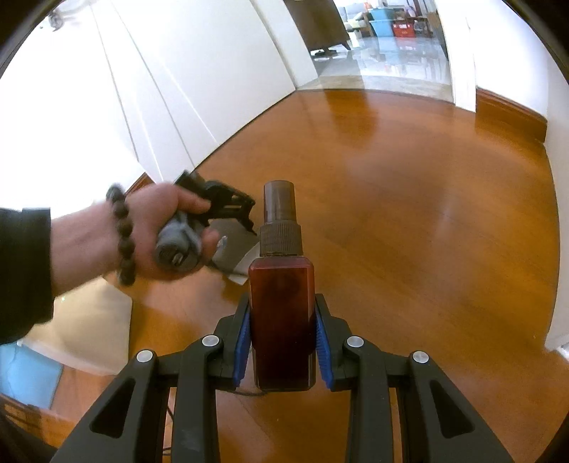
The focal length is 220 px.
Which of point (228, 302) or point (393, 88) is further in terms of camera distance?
point (393, 88)

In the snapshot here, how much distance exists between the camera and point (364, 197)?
336 millimetres

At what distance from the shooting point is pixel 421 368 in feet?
0.201

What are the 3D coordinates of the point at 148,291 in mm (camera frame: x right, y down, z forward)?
(-295, 104, 414)

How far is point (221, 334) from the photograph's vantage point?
90 mm

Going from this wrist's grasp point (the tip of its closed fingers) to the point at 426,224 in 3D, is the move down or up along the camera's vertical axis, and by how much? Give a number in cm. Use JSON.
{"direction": "up", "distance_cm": 6.4}

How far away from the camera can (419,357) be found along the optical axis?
6.7 cm

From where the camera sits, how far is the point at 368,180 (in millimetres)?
353

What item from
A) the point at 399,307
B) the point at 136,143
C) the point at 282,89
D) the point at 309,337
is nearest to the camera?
the point at 309,337

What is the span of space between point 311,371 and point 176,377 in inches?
2.58

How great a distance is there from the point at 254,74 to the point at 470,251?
0.955 meters

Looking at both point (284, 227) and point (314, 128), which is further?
point (314, 128)

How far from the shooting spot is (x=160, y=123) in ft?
1.848

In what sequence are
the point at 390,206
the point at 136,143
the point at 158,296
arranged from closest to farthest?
the point at 390,206
the point at 158,296
the point at 136,143

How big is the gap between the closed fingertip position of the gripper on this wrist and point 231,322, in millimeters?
41

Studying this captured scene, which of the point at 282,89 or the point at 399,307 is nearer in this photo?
the point at 399,307

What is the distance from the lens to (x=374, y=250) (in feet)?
0.909

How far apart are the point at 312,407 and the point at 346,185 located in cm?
34.0

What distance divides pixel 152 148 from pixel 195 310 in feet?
1.854

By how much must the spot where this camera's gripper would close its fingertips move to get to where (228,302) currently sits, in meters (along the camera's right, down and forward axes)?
(-0.082, 0.051, 0.188)

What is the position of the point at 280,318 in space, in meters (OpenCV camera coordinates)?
(-0.001, 0.035, 0.100)

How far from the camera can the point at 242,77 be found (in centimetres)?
69.0

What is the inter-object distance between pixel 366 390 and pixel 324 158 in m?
0.451

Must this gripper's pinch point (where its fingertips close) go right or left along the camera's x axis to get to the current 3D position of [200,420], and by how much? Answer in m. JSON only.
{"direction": "left", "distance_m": 0.025}

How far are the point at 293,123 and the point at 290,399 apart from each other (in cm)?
68.9

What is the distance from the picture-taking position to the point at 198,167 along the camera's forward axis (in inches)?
27.13

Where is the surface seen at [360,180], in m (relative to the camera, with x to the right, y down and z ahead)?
(0.139, -0.113, 0.362)
